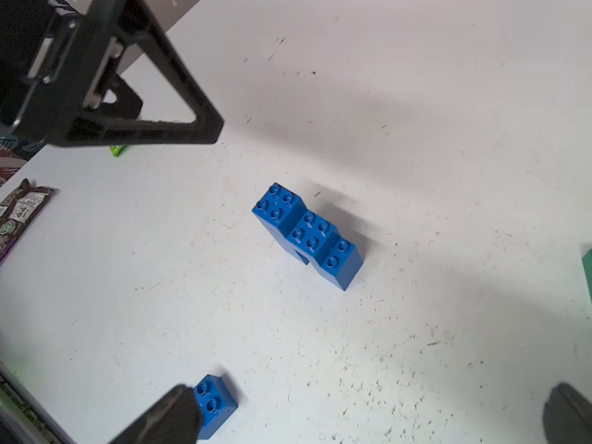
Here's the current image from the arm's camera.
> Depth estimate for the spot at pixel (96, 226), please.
Approximately 48.5 centimeters.
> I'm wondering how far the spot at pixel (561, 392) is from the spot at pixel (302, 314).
Somewhere around 26.8 centimeters.
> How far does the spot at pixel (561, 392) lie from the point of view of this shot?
Around 8.0 centimeters.
